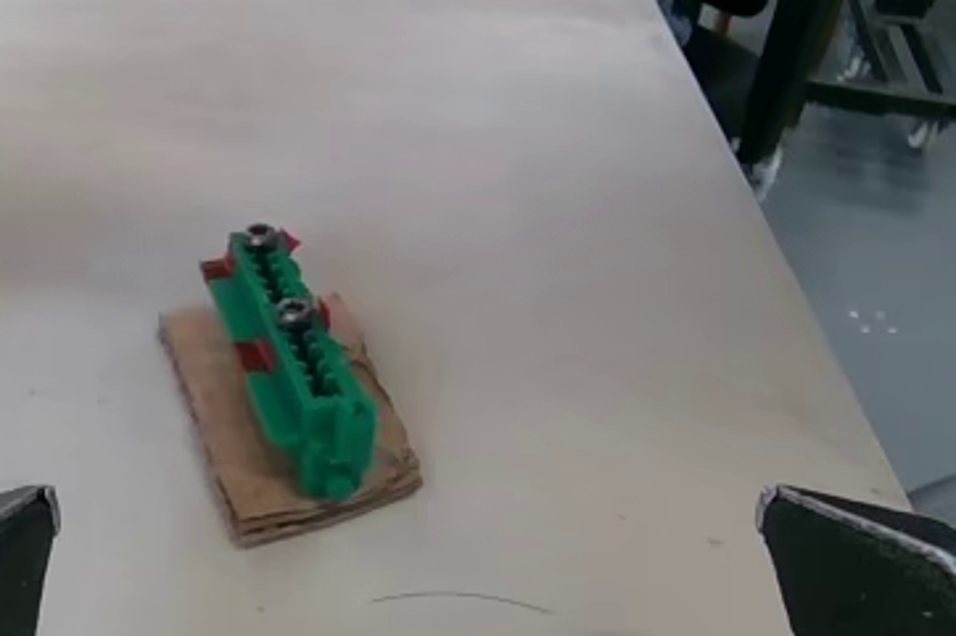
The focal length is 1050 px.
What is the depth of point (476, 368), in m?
0.16
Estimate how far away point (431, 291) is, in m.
0.18
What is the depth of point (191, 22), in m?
0.27
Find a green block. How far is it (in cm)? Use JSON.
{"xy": [315, 413], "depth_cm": 13.3}
